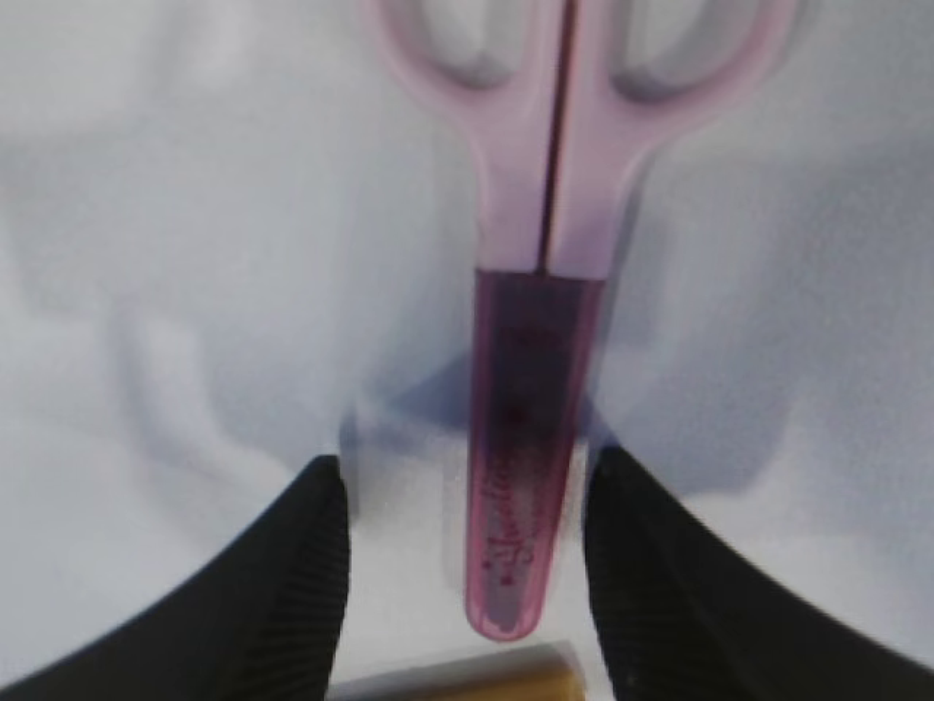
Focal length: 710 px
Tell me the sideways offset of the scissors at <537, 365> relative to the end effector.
right 11 mm

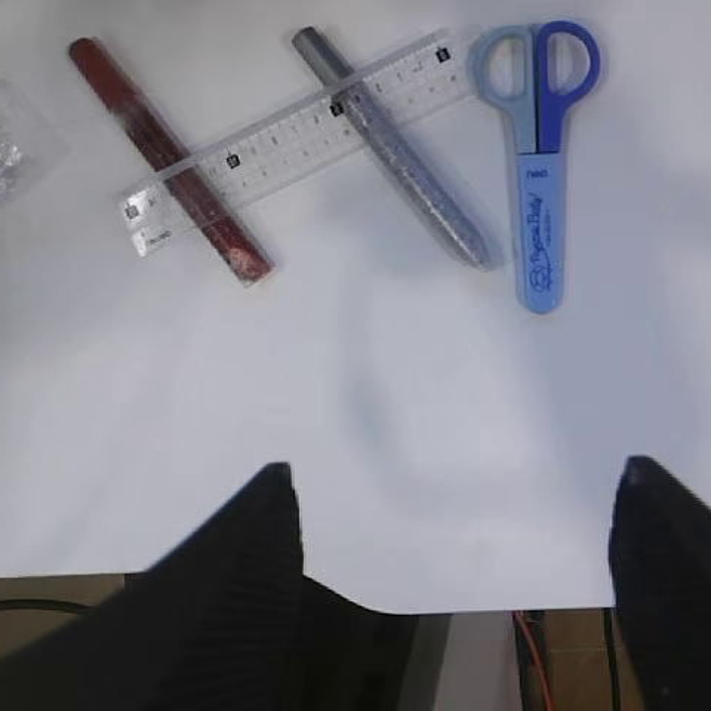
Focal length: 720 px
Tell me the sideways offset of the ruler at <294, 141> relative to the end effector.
left 63 mm

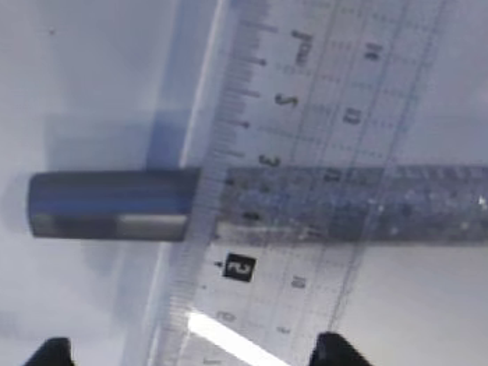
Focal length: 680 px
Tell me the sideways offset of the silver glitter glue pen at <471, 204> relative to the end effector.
right 48 mm

